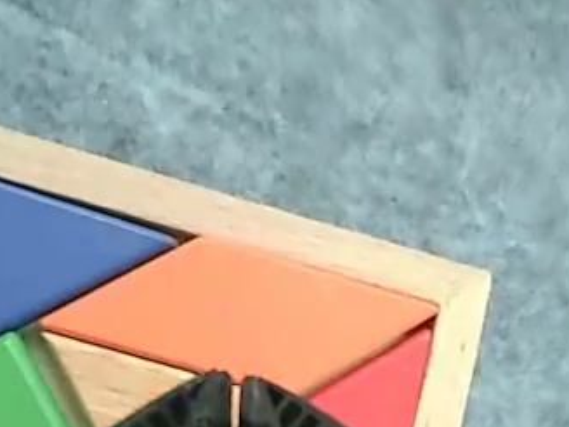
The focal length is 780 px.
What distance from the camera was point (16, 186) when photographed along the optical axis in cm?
14.9

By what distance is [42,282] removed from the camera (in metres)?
0.145

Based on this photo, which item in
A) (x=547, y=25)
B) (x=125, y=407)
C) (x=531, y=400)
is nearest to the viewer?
(x=125, y=407)

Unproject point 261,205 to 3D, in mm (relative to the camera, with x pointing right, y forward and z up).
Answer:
(-5, 155, 2)

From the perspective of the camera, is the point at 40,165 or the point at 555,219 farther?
the point at 555,219

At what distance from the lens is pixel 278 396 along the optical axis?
118 mm

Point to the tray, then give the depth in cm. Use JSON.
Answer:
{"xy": [158, 202], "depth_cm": 15.2}

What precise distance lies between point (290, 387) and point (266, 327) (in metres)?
0.012

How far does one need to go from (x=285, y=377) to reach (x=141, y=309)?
0.099ft

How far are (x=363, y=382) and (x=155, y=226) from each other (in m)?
0.050

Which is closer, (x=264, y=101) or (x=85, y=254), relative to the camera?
(x=85, y=254)

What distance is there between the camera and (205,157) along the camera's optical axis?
6.48 inches

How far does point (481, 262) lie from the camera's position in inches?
6.64

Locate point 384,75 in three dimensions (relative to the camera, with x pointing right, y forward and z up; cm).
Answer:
(2.2, 17.5, 3.0)

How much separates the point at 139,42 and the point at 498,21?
0.081m

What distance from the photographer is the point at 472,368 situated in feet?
0.505

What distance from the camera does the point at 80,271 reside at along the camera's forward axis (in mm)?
146

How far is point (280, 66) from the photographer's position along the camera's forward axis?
0.563 feet
